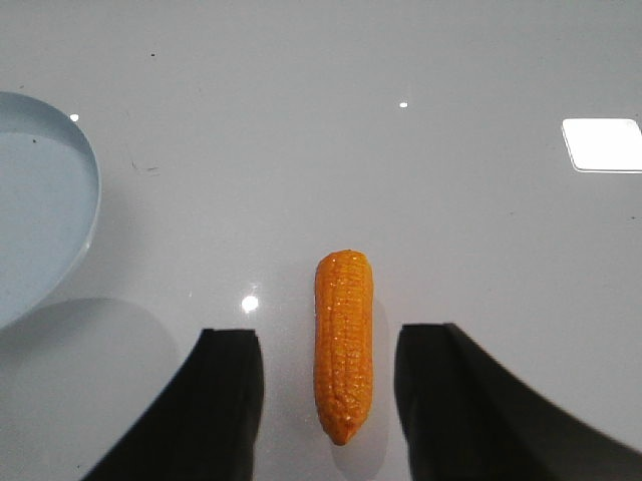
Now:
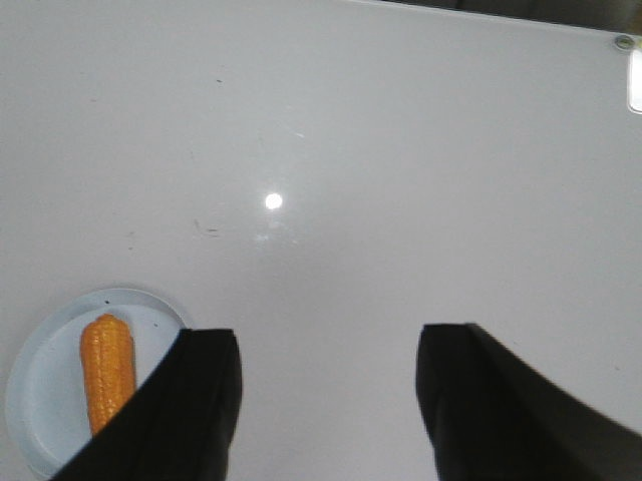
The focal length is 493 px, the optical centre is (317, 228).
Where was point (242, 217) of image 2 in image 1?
[184, 152]
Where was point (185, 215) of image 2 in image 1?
[121, 160]
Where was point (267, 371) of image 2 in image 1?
[223, 281]
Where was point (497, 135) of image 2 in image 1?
[439, 55]
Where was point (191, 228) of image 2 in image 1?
[127, 169]
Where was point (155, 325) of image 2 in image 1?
[87, 259]
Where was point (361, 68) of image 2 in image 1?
[296, 28]
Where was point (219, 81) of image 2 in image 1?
[155, 55]
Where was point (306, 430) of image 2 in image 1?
[276, 331]
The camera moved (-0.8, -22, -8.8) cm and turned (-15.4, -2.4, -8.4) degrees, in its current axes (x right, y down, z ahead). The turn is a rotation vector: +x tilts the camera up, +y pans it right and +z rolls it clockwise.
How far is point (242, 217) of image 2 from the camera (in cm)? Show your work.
Same point in image 1: (184, 152)
Lens distortion: small
Without the rotation = (184, 152) rotated by (15.4, 2.4, 8.4) degrees = (219, -11)
Disparity in y = -11 - 217 = -228 px
Pixels from centre = -11 - 228 = -239 px
Depth = (focal length × move down - pixels from centre × move ahead) / disparity = (493 × (-22) - (-239) × (-8.8)) / (-228) = (-10846 - 2103.2) / (-228) = -12949.2 / (-228) = 56.8 cm
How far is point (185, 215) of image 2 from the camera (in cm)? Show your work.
Same point in image 1: (121, 160)
Lens distortion: small
Without the rotation = (121, 160) rotated by (15.4, 2.4, 8.4) degrees = (152, -11)
Disparity in y = -11 - 215 = -226 px
Pixels from centre = -11 - 228 = -239 px
Depth = (focal length × move down - pixels from centre × move ahead) / disparity = (493 × (-22) - (-239) × (-8.8)) / (-226) = (-10846 - 2103.2) / (-226) = -12949.2 / (-226) = 57.3 cm
